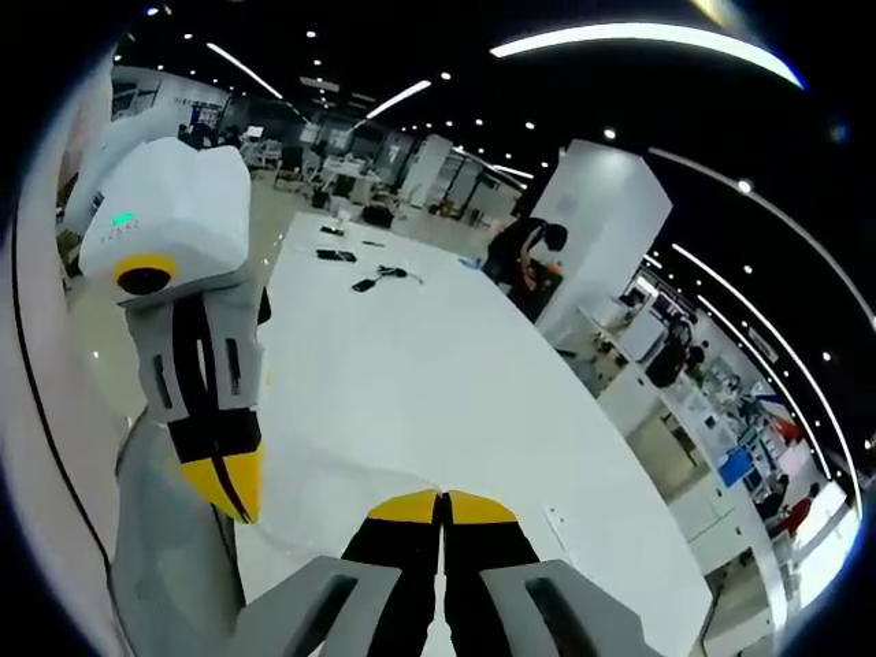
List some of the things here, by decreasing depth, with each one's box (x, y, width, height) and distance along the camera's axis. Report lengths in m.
white pillar: [400, 134, 52, 74], 5.787 m
black bag: [361, 205, 33, 24], 4.590 m
white desk: [323, 159, 59, 46], 4.550 m
black office chair: [274, 146, 28, 43], 4.464 m
white pillar: [532, 140, 140, 199], 2.235 m
white cabinet: [598, 363, 63, 74], 2.088 m
black cable: [352, 266, 72, 27], 1.099 m
white desk: [237, 214, 473, 443], 0.701 m

